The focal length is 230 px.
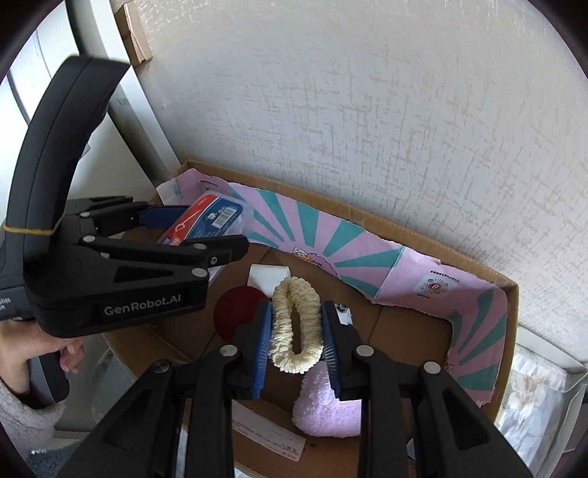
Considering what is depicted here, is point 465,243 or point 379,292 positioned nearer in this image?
point 465,243

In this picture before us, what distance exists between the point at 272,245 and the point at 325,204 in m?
0.085

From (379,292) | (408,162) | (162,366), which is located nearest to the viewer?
(162,366)

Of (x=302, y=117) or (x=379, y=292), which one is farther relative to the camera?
(x=379, y=292)

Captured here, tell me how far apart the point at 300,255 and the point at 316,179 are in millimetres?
74

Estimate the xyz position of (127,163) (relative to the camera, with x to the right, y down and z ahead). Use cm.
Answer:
(-17.5, -8.9, 17.9)

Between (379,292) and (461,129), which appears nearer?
(461,129)

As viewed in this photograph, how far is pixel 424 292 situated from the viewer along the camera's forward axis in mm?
147

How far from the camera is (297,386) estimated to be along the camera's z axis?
0.157 m

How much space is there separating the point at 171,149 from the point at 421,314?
296 mm

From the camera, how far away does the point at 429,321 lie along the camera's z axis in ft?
0.555

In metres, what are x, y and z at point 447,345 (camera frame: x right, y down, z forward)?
(0.139, 0.088, 0.155)

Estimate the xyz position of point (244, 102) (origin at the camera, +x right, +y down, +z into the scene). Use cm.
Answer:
(-3.2, -9.7, 12.5)

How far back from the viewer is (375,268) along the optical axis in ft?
0.511

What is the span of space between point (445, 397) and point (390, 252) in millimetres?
98

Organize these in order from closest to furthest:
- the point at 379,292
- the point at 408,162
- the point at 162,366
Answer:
the point at 162,366, the point at 408,162, the point at 379,292

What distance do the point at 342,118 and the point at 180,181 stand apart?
14.9 cm

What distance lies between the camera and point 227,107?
0.445 ft

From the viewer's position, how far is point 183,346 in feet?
0.587

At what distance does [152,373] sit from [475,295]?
0.192 m

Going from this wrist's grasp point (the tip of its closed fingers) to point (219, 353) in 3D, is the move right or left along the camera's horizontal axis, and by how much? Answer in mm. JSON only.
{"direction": "left", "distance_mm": 28}

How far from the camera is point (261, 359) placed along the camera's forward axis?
7.7 centimetres

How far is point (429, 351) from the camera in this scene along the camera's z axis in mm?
157

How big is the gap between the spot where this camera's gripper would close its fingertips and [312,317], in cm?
1.7

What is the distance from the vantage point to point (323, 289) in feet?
0.650

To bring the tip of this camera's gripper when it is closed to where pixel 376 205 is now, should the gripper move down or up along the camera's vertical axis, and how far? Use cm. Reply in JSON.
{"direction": "up", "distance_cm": 6.5}

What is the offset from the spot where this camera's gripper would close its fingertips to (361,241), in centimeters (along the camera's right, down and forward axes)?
(4.4, -4.1, 1.5)
